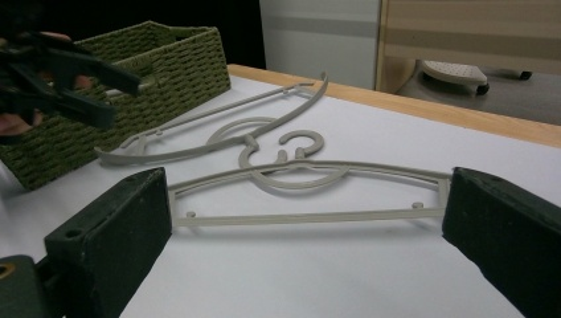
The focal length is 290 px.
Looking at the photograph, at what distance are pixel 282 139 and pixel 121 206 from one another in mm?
346

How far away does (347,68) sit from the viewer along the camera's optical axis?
1577 millimetres

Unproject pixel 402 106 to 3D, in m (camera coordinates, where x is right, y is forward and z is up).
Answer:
(0.202, 0.471, 0.085)

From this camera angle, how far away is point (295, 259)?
25.9cm

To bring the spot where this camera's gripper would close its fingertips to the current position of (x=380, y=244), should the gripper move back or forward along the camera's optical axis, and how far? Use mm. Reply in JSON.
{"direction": "forward", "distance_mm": 148}

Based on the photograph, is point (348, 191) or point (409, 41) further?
point (409, 41)

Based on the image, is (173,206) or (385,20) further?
(385,20)

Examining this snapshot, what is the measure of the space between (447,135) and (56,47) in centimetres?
46.6

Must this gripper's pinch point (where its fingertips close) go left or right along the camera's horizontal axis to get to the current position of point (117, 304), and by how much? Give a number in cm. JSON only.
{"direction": "left", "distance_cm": 4.7}

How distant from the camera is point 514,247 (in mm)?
71

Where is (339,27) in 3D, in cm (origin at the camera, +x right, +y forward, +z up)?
(30.6, 147.9, 67.8)

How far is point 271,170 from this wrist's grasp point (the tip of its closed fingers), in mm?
251

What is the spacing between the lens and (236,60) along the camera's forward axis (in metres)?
1.615

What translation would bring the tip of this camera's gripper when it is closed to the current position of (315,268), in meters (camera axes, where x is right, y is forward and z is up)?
(0.022, 0.137, -0.089)

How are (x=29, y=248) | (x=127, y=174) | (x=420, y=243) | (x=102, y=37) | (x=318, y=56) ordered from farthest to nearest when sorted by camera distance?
(x=318, y=56) → (x=102, y=37) → (x=127, y=174) → (x=29, y=248) → (x=420, y=243)

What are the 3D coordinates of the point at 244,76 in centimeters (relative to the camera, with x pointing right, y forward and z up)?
(-8.1, 65.1, 18.7)

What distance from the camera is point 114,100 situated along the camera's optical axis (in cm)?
43.2

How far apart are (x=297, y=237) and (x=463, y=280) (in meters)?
0.140

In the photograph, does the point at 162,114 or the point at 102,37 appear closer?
the point at 162,114

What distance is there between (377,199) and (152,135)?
367mm

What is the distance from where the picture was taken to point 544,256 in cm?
6.5

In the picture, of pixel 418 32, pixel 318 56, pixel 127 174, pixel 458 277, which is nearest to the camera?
pixel 458 277

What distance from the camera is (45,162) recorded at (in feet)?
1.277

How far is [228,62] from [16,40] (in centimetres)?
140.1

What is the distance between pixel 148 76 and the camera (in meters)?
0.462

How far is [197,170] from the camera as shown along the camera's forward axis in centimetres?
38.4

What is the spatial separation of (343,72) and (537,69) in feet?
2.707
